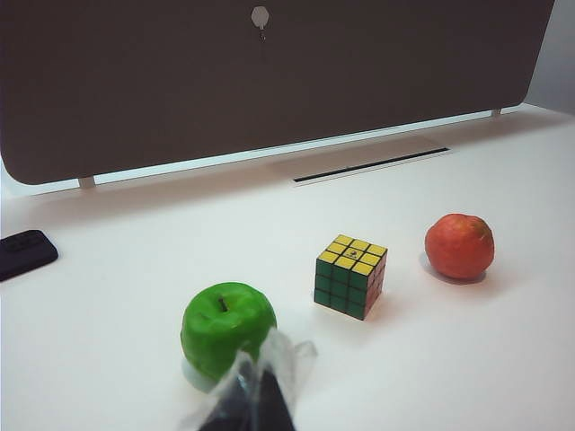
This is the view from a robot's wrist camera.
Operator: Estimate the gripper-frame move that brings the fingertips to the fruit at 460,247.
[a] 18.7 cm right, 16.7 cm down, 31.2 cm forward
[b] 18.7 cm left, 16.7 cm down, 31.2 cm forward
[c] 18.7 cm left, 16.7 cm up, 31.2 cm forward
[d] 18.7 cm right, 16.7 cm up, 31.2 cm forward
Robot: a
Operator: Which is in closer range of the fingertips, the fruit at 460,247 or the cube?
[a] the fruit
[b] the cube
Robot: b
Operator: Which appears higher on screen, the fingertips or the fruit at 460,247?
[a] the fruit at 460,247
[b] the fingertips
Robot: a
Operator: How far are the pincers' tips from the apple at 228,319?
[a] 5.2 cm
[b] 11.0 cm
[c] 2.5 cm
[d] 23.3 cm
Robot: d
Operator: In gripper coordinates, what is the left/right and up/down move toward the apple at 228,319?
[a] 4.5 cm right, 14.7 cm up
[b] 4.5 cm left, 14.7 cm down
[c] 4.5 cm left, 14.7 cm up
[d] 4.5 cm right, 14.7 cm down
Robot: b
